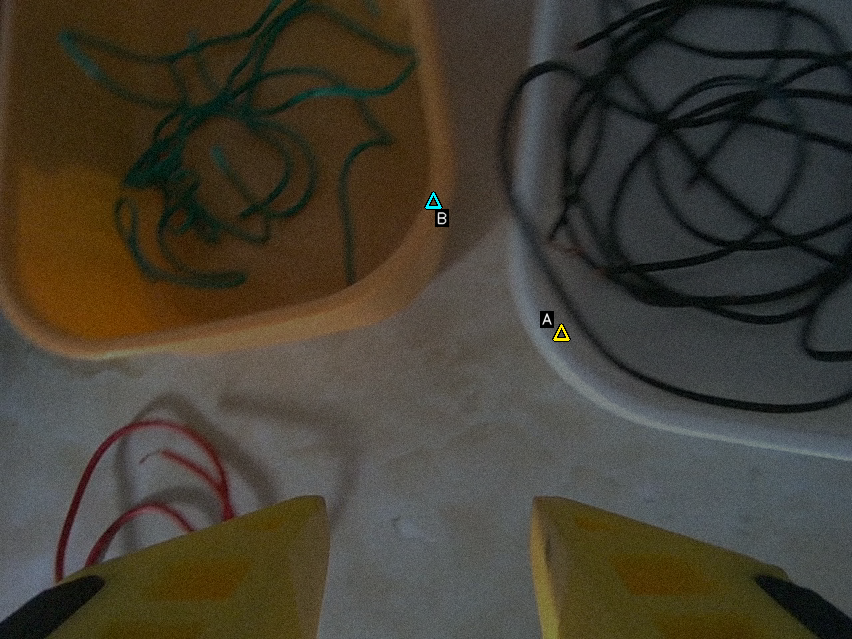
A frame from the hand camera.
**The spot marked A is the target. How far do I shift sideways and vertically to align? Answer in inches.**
1.4in right, 0.3in up.

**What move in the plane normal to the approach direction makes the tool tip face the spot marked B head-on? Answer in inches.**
0.1in right, 1.5in up.

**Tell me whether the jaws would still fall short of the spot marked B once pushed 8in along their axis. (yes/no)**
No.

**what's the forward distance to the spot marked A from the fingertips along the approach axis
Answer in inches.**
Approximately 2.3in.

